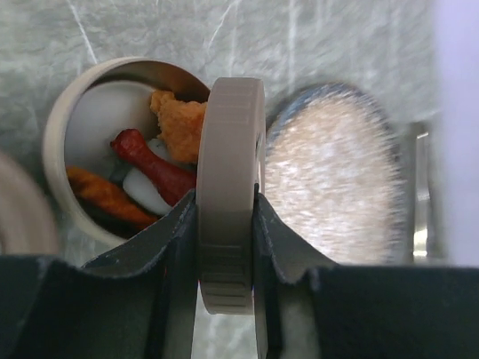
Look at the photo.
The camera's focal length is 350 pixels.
As far as I can tell, the speckled plate at x=335, y=185 is 39.0 centimetres from the camera.
Between the lid at x=5, y=214 and the food at x=181, y=119, the more distant from the lens is the food.
The actual length of the handle at x=232, y=143 is close to 9.7 centimetres.
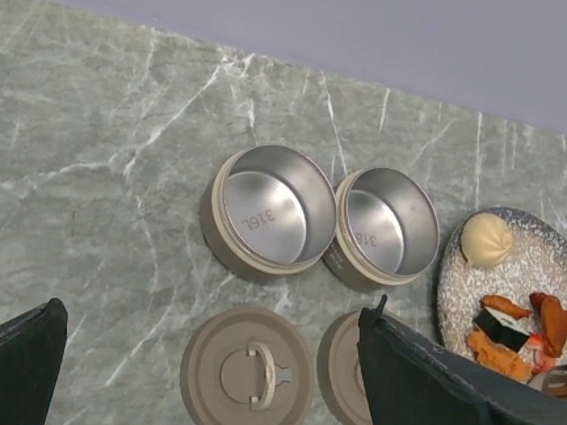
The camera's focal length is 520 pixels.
As far as I can tell, the speckled plate is 61.7 centimetres from the camera.
